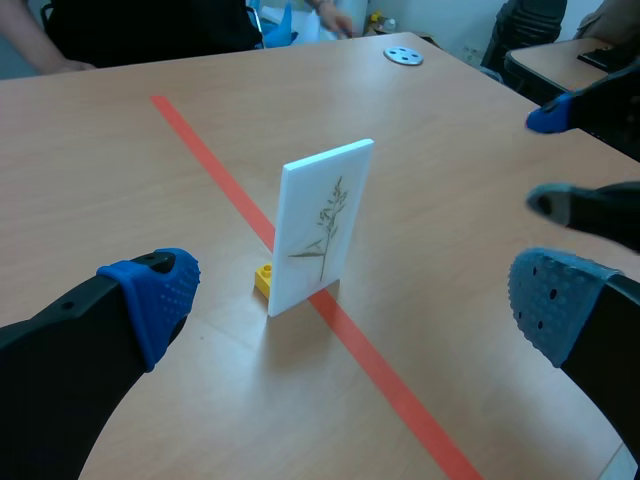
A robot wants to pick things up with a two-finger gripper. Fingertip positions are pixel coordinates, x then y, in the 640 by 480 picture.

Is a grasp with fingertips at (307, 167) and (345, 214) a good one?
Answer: Yes

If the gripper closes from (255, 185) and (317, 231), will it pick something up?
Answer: Yes

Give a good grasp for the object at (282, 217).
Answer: [[272, 214], [371, 174]]

